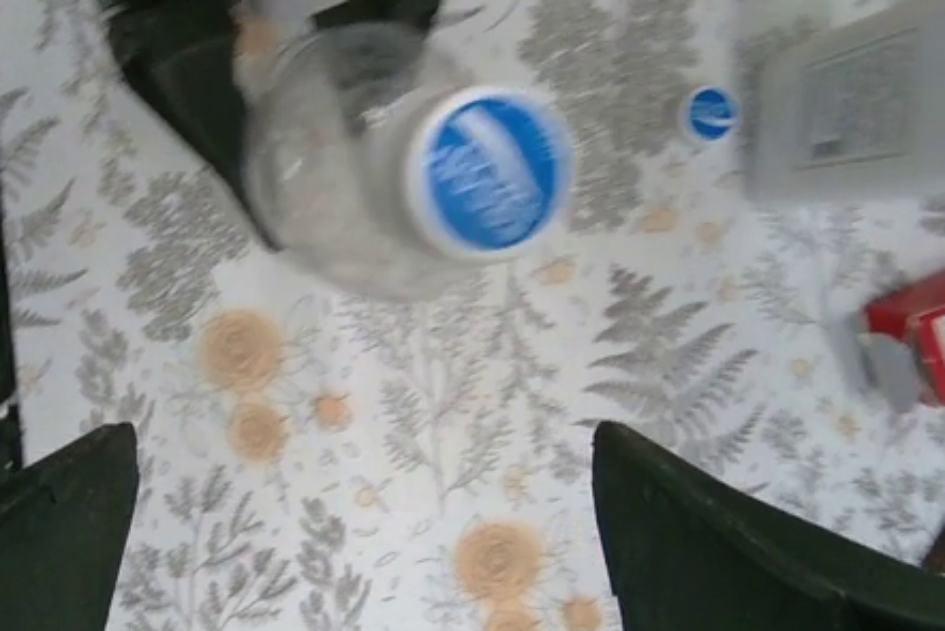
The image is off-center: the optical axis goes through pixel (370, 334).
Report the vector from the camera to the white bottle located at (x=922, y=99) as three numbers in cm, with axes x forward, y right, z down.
30.2, 20.1, -8.5

